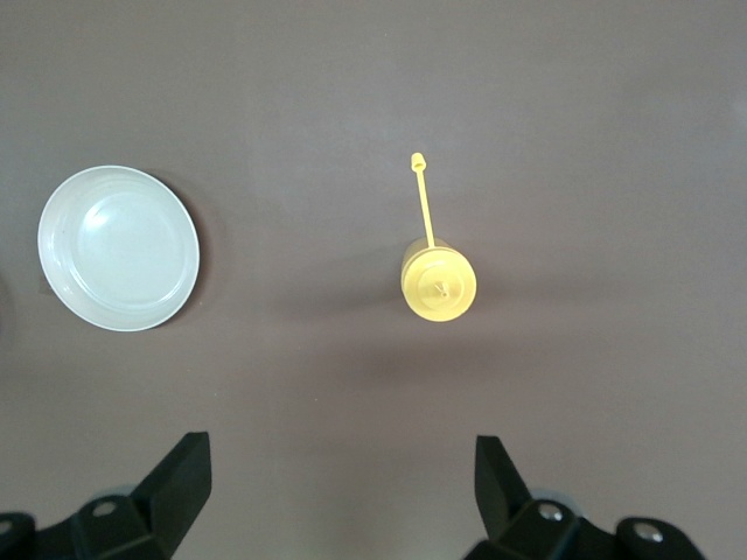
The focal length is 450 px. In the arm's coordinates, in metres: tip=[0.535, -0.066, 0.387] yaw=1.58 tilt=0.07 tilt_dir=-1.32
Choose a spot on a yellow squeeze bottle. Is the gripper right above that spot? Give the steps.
Yellow squeeze bottle: pixel (440, 281)
Spot straight below the gripper: (384, 288)
Offset right in the image ≈ 0.052 m
Offset up in the image ≈ 0.031 m
Image right, in the arm's axes = (cos(yaw), sin(yaw)) = (cos(1.58), sin(1.58)) = (-0.009, 1.000)
Image up, in the arm's axes = (-sin(yaw), cos(yaw)) = (-1.000, -0.009)
Move = offset right × image right + offset up × image up = 0.052 × (-0.009, 1.000) + 0.031 × (-1.000, -0.009) = (-0.031, 0.052) m
New position = tip + move = (0.535, -0.066) + (-0.031, 0.052) = (0.504, -0.014) m
Distance to move = √((-0.031)² + 0.052²) = 0.061 m
Lined up (within 0.02 m)? 0.061 ≥ 0.02, so no
